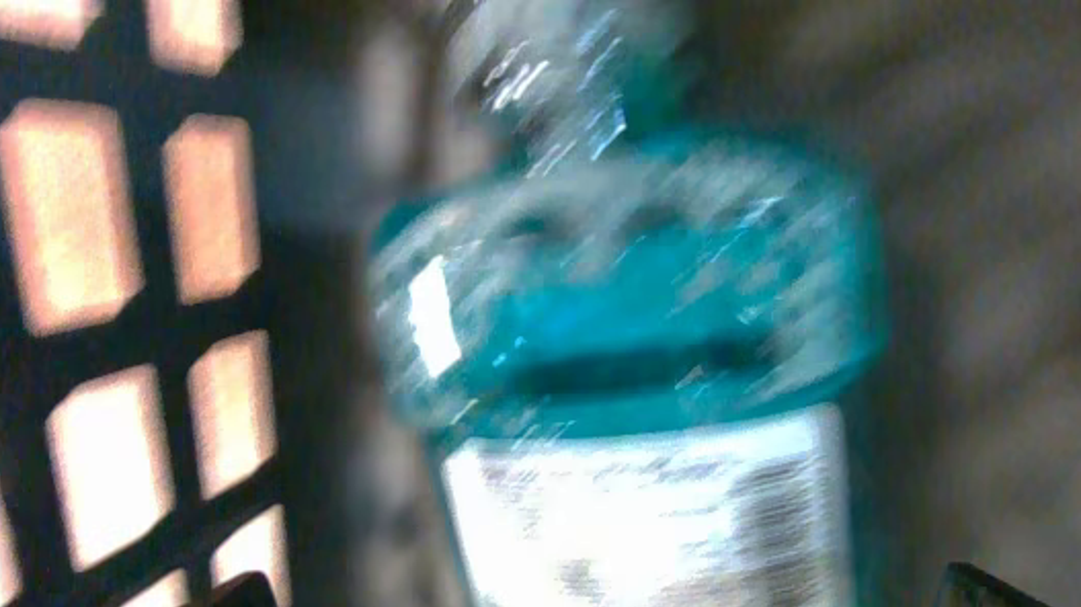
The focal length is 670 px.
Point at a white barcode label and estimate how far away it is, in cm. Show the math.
Position in the image: (657, 544)
Endpoints: (478, 603), (850, 568)
Apparent size = sqrt((850 - 478)^2 + (603 - 568)^2) = 374 px
Actual size ≈ 6.2 cm
Distance = focal length * actual size / apparent size = 670 * 6.2 / 374 = 11.1 cm
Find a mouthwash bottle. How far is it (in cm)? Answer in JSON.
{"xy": [630, 464], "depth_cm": 10.0}
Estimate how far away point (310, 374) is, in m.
0.132
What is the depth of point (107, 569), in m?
0.098
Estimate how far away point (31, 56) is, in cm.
8.0
